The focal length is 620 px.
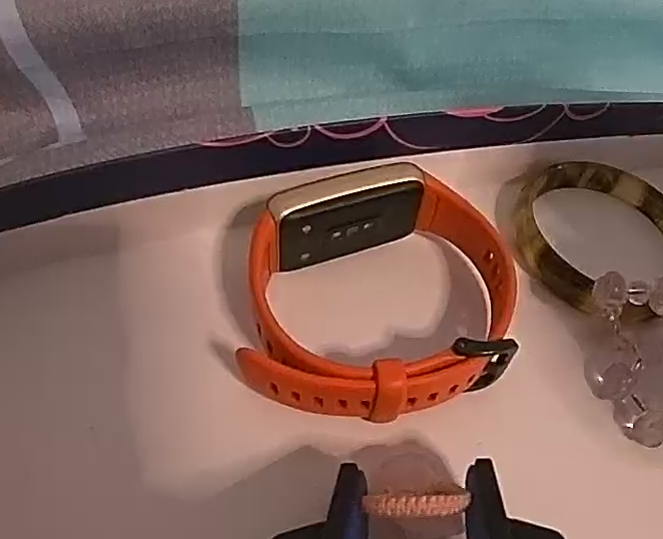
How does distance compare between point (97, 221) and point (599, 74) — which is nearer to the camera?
point (97, 221)

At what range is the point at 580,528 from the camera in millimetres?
123

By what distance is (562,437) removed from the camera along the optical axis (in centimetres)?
13.7

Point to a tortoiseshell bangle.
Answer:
[594,245]

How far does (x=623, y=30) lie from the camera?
0.250 m

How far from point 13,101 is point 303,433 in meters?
0.176

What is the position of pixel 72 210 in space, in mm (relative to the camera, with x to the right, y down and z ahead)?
(-69, -17, 154)

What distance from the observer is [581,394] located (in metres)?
0.145

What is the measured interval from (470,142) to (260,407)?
0.319 feet

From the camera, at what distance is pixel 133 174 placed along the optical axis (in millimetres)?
155

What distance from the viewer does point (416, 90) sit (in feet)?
0.819

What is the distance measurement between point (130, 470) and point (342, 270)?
0.076m

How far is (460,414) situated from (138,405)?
0.250 feet

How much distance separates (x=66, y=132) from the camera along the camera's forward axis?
22.7 centimetres

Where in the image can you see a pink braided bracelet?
(416, 506)

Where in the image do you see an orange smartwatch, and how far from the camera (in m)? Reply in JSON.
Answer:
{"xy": [379, 301], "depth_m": 0.160}

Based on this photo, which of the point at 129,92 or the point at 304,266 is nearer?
the point at 304,266

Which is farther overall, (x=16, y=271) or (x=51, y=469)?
(x=16, y=271)

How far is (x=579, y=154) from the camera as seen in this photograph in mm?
190

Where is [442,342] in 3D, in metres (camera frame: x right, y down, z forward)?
(0.028, 0.018, 0.153)
